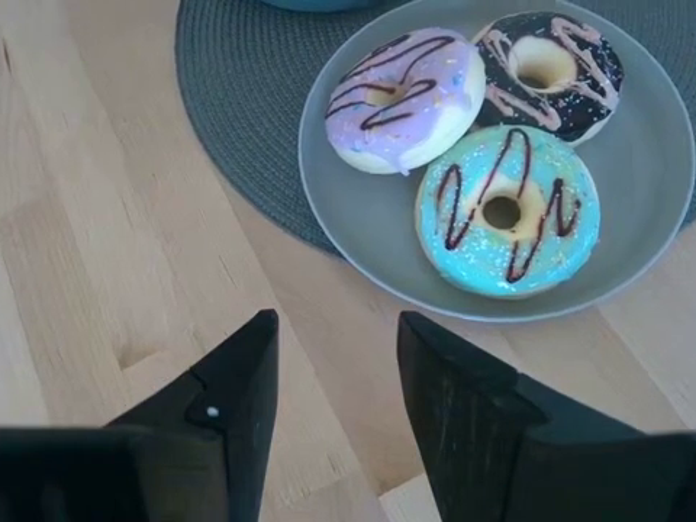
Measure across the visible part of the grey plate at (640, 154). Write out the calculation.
Actual span ~ 19.3 cm
Opposite edges: (299, 160), (695, 160)
Span in pixels = 695 - 299 = 396 px
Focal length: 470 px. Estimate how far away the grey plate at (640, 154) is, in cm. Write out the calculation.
Distance from the camera = focal length * actual span / span in pixels = 470 * 19.3 / 396 = 22.9 cm
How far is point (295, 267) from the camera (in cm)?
26.3
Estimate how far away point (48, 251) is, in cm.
29.0
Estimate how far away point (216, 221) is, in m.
0.280
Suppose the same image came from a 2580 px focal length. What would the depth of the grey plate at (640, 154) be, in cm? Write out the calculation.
Distance from the camera = focal length * actual span / span in pixels = 2580 * 19.3 / 396 = 125.7 cm
